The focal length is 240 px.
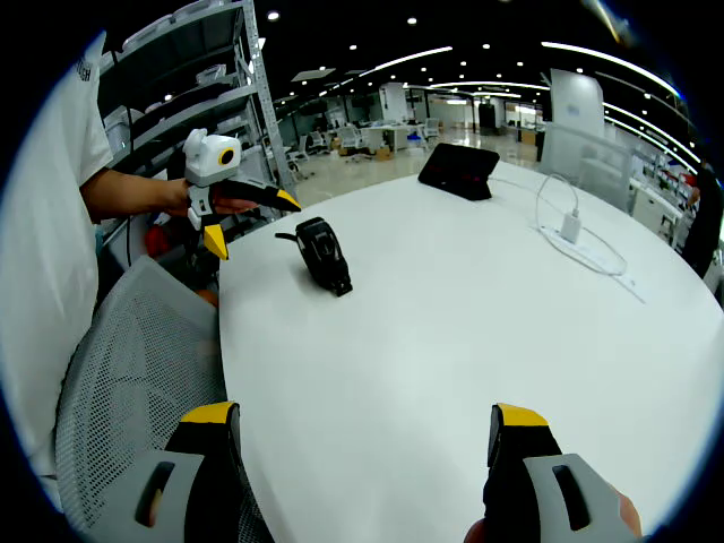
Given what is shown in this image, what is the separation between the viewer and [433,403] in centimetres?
18.7

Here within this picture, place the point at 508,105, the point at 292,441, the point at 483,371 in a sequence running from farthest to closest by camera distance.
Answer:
the point at 508,105 → the point at 483,371 → the point at 292,441

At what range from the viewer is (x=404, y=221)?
0.442m

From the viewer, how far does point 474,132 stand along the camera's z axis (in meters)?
4.524

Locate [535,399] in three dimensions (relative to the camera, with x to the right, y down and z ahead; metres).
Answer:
(0.157, 0.105, 0.162)

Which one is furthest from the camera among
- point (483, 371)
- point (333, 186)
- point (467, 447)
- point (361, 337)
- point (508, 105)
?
point (508, 105)

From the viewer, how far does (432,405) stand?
18.5 centimetres

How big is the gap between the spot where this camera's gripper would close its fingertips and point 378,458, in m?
0.083

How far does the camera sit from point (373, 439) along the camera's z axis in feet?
0.557

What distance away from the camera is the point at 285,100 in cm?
422.0

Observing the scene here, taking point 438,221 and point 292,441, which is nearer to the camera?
point 292,441

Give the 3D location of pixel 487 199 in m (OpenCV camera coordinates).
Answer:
(0.286, -0.206, 0.489)

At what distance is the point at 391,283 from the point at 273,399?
20.2 centimetres

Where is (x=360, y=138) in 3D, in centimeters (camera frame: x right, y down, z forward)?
(-12.1, -296.4, 412.8)

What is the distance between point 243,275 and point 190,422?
1.190ft

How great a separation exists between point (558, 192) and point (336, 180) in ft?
9.885

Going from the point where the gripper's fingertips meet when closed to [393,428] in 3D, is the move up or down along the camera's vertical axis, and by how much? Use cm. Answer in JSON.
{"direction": "down", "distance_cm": 5.7}

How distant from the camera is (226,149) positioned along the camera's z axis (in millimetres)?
240

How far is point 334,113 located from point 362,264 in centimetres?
629.5

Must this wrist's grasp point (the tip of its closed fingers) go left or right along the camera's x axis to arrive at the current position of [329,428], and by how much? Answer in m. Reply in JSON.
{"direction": "left", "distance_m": 0.036}

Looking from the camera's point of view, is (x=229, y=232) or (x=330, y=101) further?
(x=330, y=101)

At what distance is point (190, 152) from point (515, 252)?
1.634 ft

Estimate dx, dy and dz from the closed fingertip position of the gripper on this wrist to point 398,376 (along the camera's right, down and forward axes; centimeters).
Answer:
(2.7, 2.3, 8.8)

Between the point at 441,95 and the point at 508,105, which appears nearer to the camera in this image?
the point at 508,105

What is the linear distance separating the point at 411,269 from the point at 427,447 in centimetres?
23.0

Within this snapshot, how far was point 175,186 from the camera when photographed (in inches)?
9.63

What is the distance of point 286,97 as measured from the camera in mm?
4192
